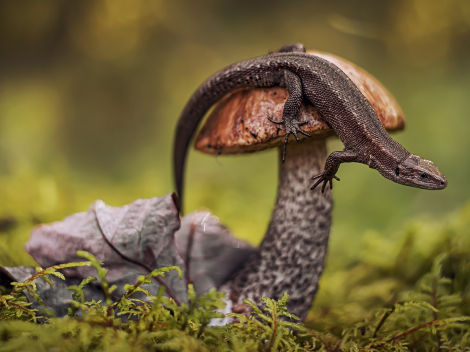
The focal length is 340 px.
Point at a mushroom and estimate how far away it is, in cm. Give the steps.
Position in the image: (294, 194)
Opposite edges: (274, 297), (309, 51)
Size in pixels = sqrt((309 - 274)^2 + (297 - 51)^2) = 248 px
Physical size ≈ 6.7 cm
Distance = focal length * physical size / size in pixels = 340 * 6.7 / 248 = 9.2 cm
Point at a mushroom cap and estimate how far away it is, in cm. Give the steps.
Position in the image: (269, 102)
Opposite edges: (198, 133), (389, 93)
Size in pixels = sqrt((389 - 198)^2 + (133 - 93)^2) = 195 px
Physical size ≈ 4.7 cm
Distance = focal length * physical size / size in pixels = 340 * 4.7 / 195 = 8.2 cm
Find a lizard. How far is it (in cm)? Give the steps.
Position in the image: (327, 104)
Opposite edges: (203, 83), (444, 177)
Size in pixels = sqrt((444 - 203)^2 + (177 - 83)^2) = 259 px
Physical size ≈ 5.7 cm
Distance = focal length * physical size / size in pixels = 340 * 5.7 / 259 = 7.5 cm
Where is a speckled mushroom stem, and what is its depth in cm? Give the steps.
Position in the image: (290, 236)
Opposite edges: (246, 312), (319, 141)
Size in pixels = sqrt((319 - 246)^2 + (312 - 141)^2) = 186 px
Physical size ≈ 5.1 cm
Distance = focal length * physical size / size in pixels = 340 * 5.1 / 186 = 9.3 cm
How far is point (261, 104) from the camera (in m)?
0.08
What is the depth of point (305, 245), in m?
0.09
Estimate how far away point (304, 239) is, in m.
0.09
